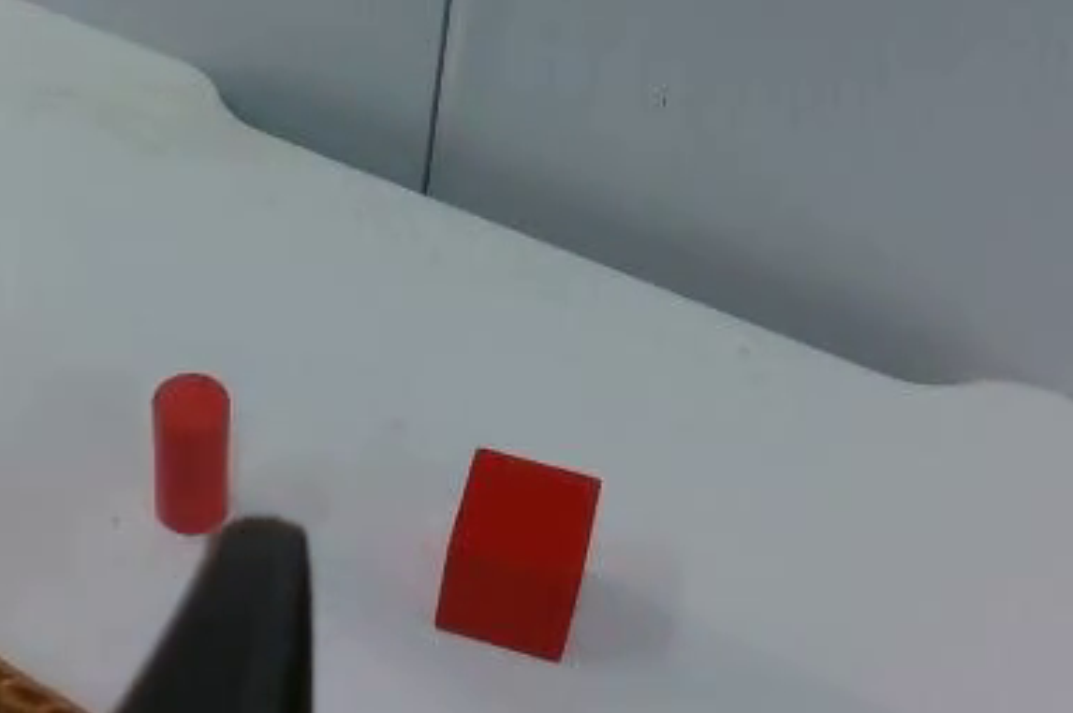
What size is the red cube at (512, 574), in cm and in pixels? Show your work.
Physical size ≈ 6.7 cm
Opposite edges: (495, 643), (540, 463)
Apparent size = √((540 - 495)² + (643 - 463)²) = 186 px
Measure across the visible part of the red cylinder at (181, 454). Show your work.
Physical size ≈ 2.6 cm
Opposite edges: (155, 454), (226, 454)
Apparent size = 226 - 155 = 71 px
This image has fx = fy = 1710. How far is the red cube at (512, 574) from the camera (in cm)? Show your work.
Depth = focal length × physical size / apparent size = 1710 × 6.7 / 186 = 61.6 cm
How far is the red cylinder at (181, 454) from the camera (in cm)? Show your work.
Depth = focal length × physical size / apparent size = 1710 × 2.6 / 71 = 62.6 cm
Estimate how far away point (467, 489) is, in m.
0.63
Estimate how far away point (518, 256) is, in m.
0.81
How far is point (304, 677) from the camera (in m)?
0.10
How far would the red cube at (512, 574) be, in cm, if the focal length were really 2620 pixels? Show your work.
Depth = focal length × physical size / apparent size = 2620 × 6.7 / 186 = 94.4 cm
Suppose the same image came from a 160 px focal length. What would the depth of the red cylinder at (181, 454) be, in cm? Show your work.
Depth = focal length × physical size / apparent size = 160 × 2.6 / 71 = 5.9 cm
